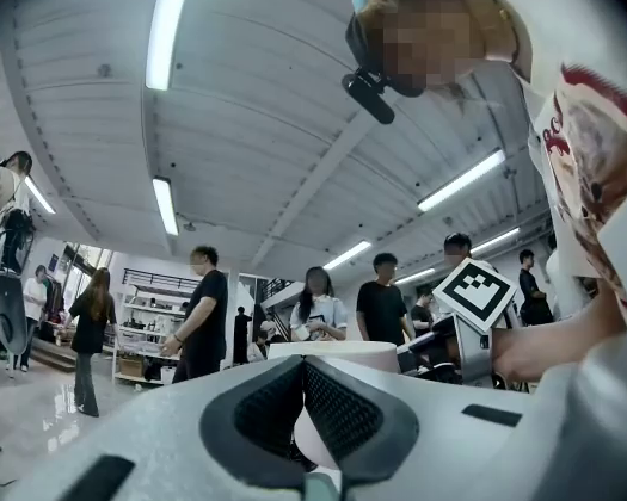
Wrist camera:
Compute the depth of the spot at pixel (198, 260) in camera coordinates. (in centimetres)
About 134.5 centimetres.
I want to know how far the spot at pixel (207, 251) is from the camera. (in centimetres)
Estimated at 141.1 centimetres.
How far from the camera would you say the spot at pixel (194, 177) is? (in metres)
The spot at pixel (194, 177) sits about 2.007 metres away.
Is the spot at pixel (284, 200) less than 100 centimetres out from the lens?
No
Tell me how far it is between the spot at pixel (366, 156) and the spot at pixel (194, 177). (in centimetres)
216.5 centimetres or so.
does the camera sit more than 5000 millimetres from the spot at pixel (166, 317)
No
